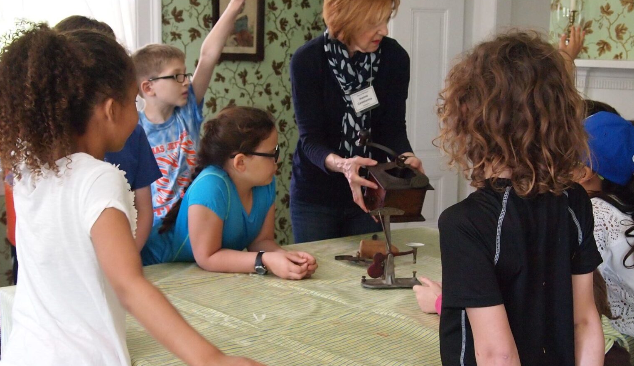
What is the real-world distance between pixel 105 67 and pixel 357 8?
4.14 ft

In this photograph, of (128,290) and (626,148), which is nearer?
(128,290)

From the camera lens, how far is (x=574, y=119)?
118cm

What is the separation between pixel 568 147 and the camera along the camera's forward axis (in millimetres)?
1175

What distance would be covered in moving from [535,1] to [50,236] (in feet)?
16.3

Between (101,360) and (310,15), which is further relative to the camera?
(310,15)

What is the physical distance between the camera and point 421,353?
1504 millimetres

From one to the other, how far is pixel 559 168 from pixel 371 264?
939 mm

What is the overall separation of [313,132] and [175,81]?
51 centimetres

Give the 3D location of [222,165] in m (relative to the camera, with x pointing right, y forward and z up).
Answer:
(-0.28, 2.14, 0.05)

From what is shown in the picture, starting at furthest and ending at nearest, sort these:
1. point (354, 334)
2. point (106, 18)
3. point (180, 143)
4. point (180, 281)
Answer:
point (106, 18)
point (180, 143)
point (180, 281)
point (354, 334)

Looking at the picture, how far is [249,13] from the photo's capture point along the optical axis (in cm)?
444

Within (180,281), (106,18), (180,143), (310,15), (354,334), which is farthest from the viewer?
(310,15)

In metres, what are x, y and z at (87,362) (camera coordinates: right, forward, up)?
(-0.41, 1.29, -0.32)

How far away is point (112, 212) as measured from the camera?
1.19 m

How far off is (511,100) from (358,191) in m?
1.06

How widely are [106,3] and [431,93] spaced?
2059mm

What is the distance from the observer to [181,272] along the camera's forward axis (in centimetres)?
204

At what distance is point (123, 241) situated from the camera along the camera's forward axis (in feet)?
3.87

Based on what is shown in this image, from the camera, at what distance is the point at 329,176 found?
2.61 metres

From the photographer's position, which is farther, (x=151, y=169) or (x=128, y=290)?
(x=151, y=169)

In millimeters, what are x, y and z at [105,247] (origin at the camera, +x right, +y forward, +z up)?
(-343, 1179, -104)

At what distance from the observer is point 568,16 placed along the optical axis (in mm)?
4194
